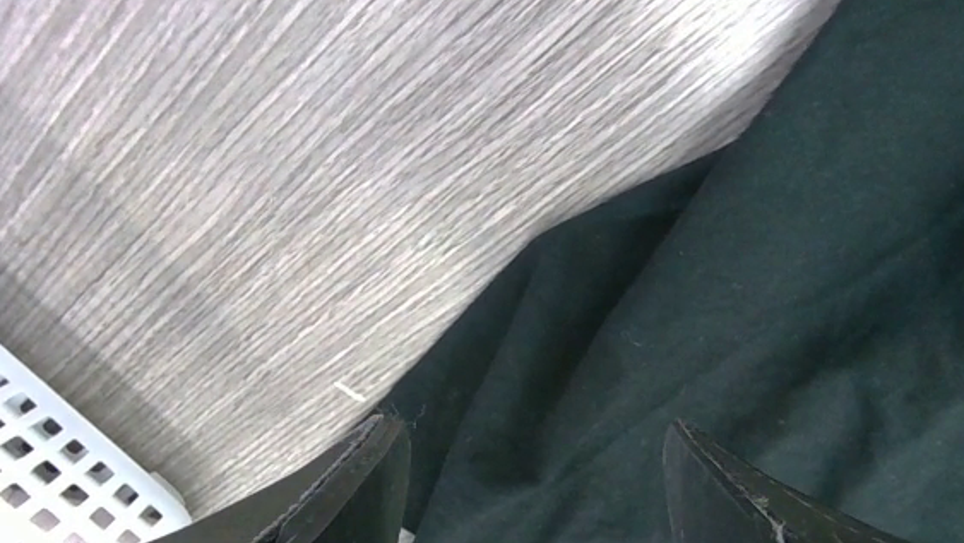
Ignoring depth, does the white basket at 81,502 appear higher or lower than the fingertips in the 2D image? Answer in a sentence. In the 2D image, the white basket at 81,502 appears lower than the fingertips.
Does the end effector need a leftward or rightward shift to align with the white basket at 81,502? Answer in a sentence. To bring the tool in line with the white basket at 81,502, nudge it left.
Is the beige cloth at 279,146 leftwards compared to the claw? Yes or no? yes
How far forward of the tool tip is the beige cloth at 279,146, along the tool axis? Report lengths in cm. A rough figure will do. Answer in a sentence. The gripper's remaining advance to be level with the beige cloth at 279,146 is 8 cm.
